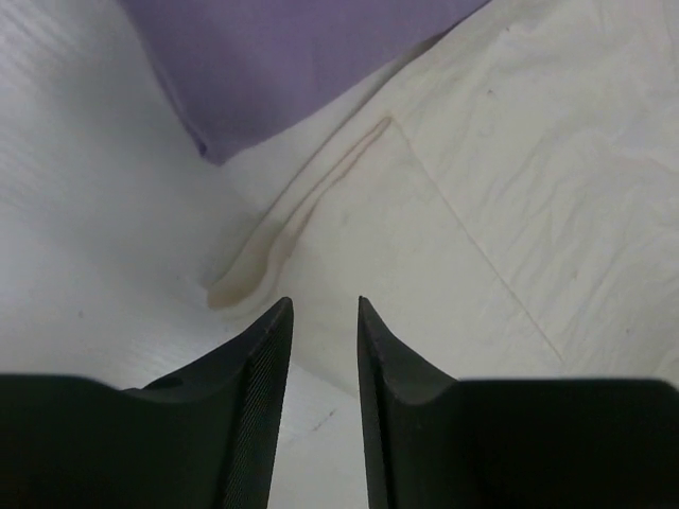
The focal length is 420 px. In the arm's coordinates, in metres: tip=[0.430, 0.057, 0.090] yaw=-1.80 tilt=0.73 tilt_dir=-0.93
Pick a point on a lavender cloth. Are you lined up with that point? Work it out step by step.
Lavender cloth: pixel (246, 68)
Spot straight below the gripper: (252, 245)
Gap right in the picture: about -0.002 m
Gap up in the picture: about 0.082 m
Picture right, in the arm's axes = (cos(yaw), sin(yaw)) = (cos(-1.80), sin(-1.80)) = (-0.227, -0.974)
Picture up, in the arm's axes = (-sin(yaw), cos(yaw)) = (0.974, -0.227)
Move = gap right * picture right + gap up * picture up = -0.002 * (-0.227, -0.974) + 0.082 * (0.974, -0.227) = (0.080, -0.017) m
New position = tip + move = (0.430, 0.057) + (0.080, -0.017) = (0.510, 0.040) m
Distance to move = sqrt(0.080^2 + (-0.017)^2) = 0.082 m
Lined up (within 0.02 m)? 0.082 >= 0.02, so no
